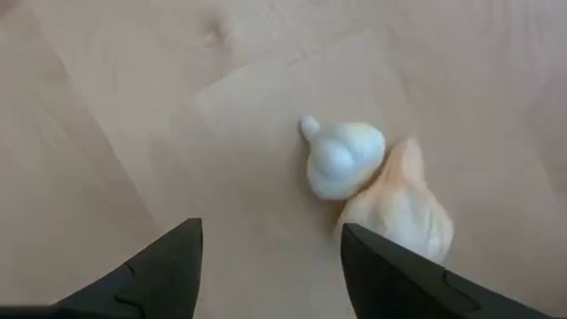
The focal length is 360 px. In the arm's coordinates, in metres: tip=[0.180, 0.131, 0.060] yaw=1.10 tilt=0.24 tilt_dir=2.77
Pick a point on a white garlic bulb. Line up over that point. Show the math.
White garlic bulb: at (342, 158)
Spot straight below the gripper: (266, 194)
Gap right in the image ≈ 0.029 m
Gap up in the image ≈ 0.019 m
Image right, in the arm's axes = (cos(yaw), sin(yaw)) = (cos(1.10), sin(1.10)) = (0.454, 0.891)
Image up, in the arm's axes = (-sin(yaw), cos(yaw)) = (-0.891, 0.454)
Move = gap right × image right + gap up × image up = 0.029 × (0.454, 0.891) + 0.019 × (-0.891, 0.454) = (-0.004, 0.034) m
Goal = tip + move = (0.180, 0.131) + (-0.004, 0.034) = (0.176, 0.165) m
Length of the move = √((-0.004)² + 0.034²) = 0.034 m
Lined up before moving (within 0.02 m)? 0.034 ≥ 0.02, so no
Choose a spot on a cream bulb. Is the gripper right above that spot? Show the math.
Cream bulb: at (400, 210)
Spot straight below the gripper: (266, 194)
Gap right in the image ≈ 0.051 m
Gap up in the image ≈ 0.000 m
Image right, in the arm's axes = (cos(yaw), sin(yaw)) = (cos(1.10), sin(1.10)) = (0.454, 0.891)
Image up, in the arm's axes = (-sin(yaw), cos(yaw)) = (-0.891, 0.454)
Move = gap right × image right + gap up × image up = 0.051 × (0.454, 0.891) + 0.000 × (-0.891, 0.454) = (0.023, 0.045) m
Goal = tip + move = (0.180, 0.131) + (0.023, 0.045) = (0.203, 0.176) m
Length of the move = √(0.023² + 0.045²) = 0.051 m
Lined up (within 0.02 m)? 0.051 ≥ 0.02, so no
